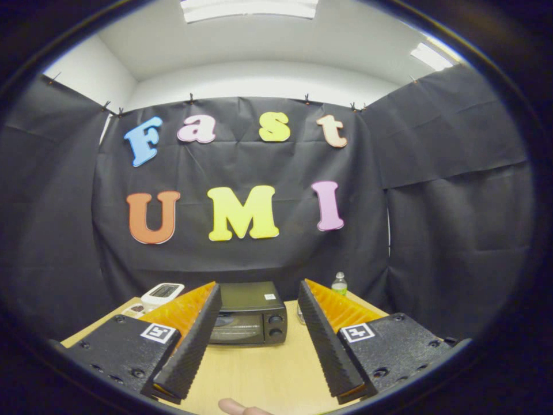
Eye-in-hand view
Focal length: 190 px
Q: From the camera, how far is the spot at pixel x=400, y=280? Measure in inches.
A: 32.7 inches
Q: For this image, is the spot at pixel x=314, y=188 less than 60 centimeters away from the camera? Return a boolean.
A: false
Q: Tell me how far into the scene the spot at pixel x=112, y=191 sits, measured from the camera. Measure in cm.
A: 71.5 centimeters
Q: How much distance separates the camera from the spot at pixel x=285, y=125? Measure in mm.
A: 1035 millimeters
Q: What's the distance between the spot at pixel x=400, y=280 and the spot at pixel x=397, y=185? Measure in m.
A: 0.647 meters
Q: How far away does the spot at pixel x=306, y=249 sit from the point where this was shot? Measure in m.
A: 0.890 meters
